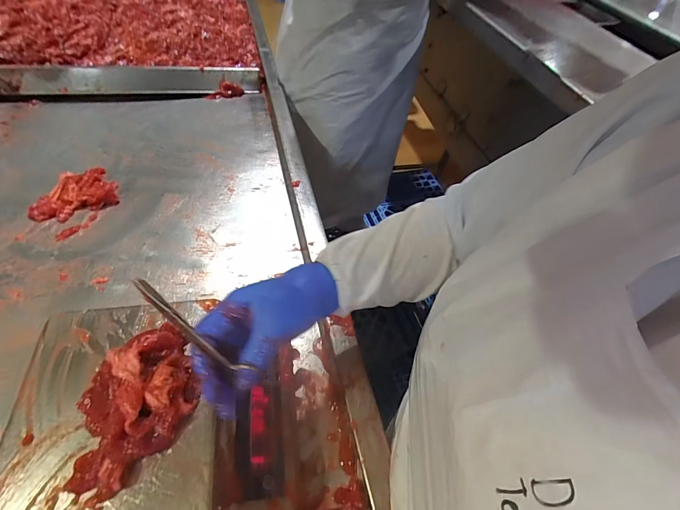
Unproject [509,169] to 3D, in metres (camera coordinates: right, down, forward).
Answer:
(0.159, -0.080, 0.319)

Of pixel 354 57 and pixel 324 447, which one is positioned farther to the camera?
pixel 354 57

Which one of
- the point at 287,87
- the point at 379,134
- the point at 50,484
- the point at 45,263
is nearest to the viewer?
the point at 50,484

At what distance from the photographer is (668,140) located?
17.6 centimetres

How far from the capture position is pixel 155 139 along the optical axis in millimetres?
784

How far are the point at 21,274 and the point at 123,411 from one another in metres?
0.422

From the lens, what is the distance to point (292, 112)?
84.9 centimetres

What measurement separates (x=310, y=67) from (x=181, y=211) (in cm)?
43.8

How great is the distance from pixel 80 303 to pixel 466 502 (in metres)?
0.583

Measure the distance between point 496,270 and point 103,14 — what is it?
1.416 m

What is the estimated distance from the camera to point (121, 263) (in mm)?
567

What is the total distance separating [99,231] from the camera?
612 mm

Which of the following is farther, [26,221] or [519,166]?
[26,221]

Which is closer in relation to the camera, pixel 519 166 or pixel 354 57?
pixel 519 166

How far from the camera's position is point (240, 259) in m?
0.599

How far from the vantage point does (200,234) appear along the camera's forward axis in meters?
0.624

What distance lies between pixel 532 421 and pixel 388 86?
81.9 cm

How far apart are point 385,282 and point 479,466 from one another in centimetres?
20.5

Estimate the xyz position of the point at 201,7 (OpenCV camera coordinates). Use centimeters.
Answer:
(-47.6, -85.3, 117.3)

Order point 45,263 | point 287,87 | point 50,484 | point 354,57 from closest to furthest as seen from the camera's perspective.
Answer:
point 50,484, point 45,263, point 354,57, point 287,87

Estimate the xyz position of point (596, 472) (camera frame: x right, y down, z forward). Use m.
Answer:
(0.110, 0.093, 0.146)

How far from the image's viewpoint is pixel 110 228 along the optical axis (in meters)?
0.616

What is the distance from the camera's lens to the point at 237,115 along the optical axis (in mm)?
842
